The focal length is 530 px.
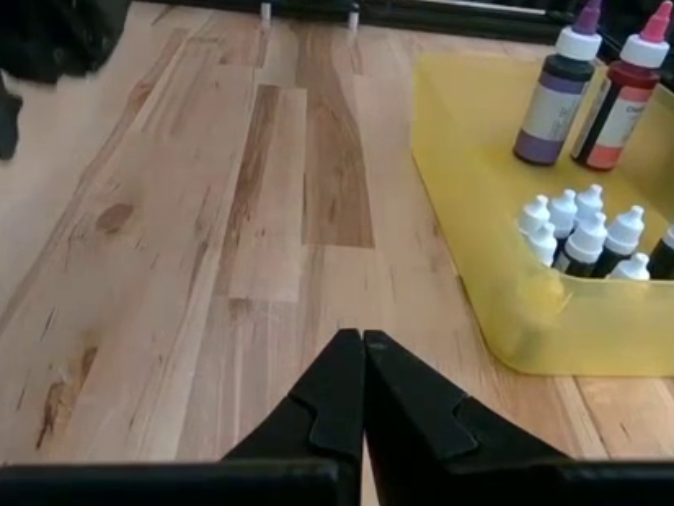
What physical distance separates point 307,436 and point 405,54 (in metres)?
0.597

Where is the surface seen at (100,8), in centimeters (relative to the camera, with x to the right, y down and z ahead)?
(-9.0, -9.2, 19.5)

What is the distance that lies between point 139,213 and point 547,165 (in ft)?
1.015

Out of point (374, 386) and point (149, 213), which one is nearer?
point (374, 386)

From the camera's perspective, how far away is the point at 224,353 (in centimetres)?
23.9

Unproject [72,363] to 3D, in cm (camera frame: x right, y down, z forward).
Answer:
(-11.5, 4.8, 22.3)

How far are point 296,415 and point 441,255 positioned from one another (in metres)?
0.260

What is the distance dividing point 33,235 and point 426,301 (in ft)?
0.720

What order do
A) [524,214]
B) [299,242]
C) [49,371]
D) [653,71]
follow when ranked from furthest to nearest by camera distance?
1. [653,71]
2. [299,242]
3. [524,214]
4. [49,371]

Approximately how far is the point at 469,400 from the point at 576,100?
1.235 feet

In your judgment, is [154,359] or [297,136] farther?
[297,136]

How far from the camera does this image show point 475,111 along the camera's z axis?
16.57 inches

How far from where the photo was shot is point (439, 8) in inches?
27.58

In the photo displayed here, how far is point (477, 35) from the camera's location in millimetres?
700

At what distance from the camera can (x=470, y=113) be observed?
16.58 inches

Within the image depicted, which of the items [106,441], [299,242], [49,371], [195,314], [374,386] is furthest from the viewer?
[299,242]

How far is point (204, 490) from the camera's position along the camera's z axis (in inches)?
1.32

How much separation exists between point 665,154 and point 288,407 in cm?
41.3

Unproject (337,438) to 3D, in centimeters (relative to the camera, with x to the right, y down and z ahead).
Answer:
(0.0, 2.2, 6.2)

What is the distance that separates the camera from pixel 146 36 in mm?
550

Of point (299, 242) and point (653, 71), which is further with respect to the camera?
point (653, 71)

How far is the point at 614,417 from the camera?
24.1 centimetres

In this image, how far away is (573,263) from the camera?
0.288 metres
